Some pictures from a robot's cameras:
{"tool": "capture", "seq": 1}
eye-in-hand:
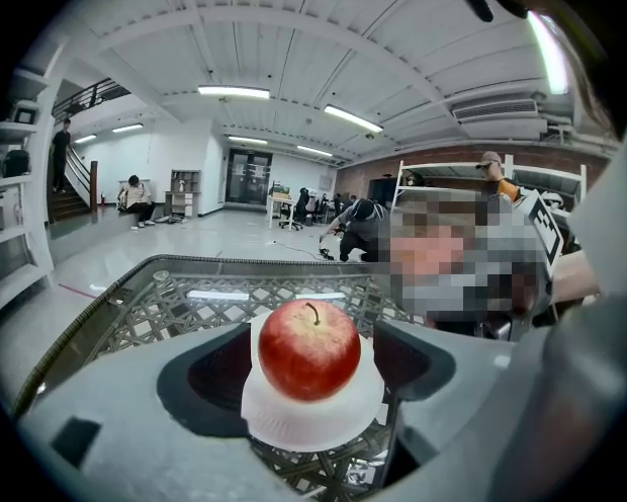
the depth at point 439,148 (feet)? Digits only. 7.8
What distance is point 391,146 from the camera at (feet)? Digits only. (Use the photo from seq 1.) 12.1
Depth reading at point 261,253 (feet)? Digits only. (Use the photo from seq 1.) 7.0
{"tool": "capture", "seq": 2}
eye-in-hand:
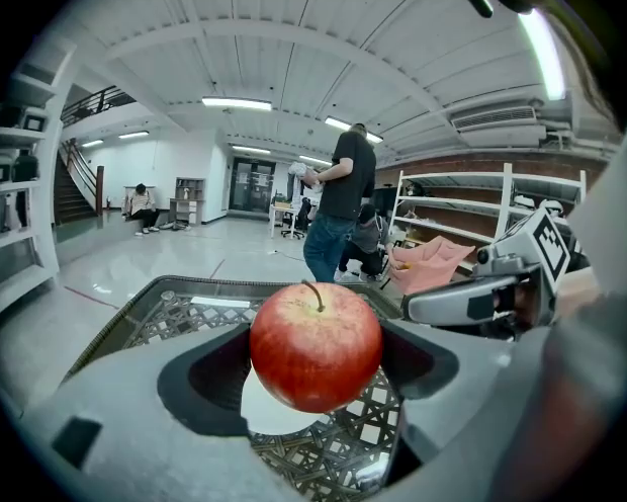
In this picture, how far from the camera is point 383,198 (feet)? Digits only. 12.2
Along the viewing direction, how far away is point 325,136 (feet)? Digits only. 12.0
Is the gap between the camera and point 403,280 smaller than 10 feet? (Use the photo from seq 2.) yes
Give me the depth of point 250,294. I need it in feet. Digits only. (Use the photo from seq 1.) 0.8
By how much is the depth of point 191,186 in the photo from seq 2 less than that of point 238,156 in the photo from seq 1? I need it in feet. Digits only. 4.3
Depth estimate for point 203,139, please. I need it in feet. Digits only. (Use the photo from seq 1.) 10.4
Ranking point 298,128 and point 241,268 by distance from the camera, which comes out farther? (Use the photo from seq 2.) point 298,128
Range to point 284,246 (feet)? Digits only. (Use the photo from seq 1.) 8.5
